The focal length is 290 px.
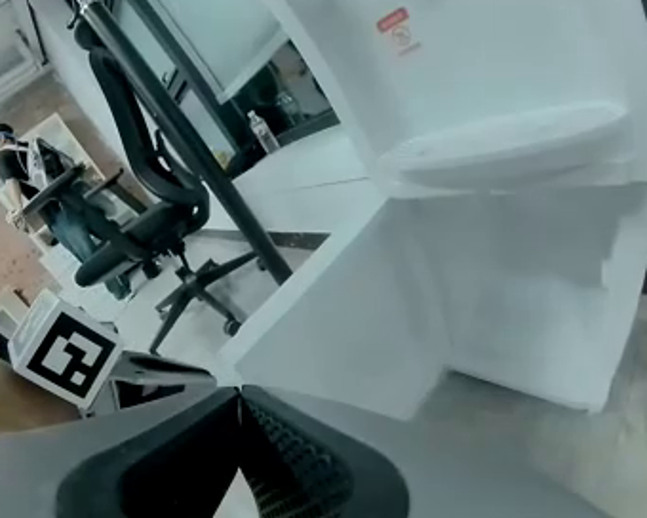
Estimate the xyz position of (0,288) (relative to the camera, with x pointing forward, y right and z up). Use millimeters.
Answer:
(1803, -3335, -379)

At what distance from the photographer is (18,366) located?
12.1cm

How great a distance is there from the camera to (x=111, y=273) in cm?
83.2

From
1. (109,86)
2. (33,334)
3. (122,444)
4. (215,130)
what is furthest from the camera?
(215,130)

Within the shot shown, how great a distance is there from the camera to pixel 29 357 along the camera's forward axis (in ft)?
0.423

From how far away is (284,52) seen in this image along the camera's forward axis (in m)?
1.044

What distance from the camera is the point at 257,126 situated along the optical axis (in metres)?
1.271

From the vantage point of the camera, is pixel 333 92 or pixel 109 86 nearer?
pixel 333 92

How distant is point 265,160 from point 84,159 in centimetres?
242.2

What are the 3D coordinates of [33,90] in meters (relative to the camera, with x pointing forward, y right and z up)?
(1.783, -3.038, 1.905)

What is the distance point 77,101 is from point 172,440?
3708 millimetres

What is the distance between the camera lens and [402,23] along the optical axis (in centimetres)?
23.0

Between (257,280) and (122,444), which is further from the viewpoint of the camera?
(257,280)

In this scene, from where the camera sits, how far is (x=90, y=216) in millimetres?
683

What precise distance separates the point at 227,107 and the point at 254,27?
540mm

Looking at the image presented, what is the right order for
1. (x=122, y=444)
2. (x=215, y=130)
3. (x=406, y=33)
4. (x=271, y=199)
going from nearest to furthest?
(x=122, y=444)
(x=406, y=33)
(x=271, y=199)
(x=215, y=130)

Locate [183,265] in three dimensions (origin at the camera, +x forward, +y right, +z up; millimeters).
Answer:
(1030, -542, -30)

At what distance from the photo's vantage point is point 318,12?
0.783ft

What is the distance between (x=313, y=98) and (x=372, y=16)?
106.5cm

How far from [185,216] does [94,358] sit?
0.831 m

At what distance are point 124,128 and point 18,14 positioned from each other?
2.859m

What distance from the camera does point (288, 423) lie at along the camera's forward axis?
0.261 feet
